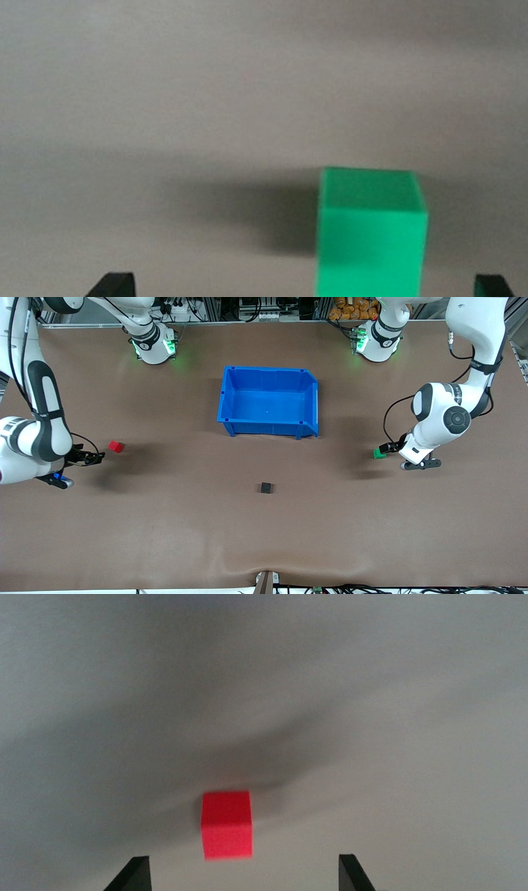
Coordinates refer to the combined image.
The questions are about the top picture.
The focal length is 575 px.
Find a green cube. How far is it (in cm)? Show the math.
Position in the image: (370, 235)
Endpoints: (317, 233), (426, 239)
Size in pixels = sqrt((426 - 317)^2 + (239 - 233)^2) = 109 px
Real size: about 3.3 cm
Depth = focal length * real size / size in pixels = 575 * 3.3 / 109 = 17.4 cm
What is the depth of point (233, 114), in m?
0.210
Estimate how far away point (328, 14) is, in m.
0.201
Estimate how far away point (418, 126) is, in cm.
21.1
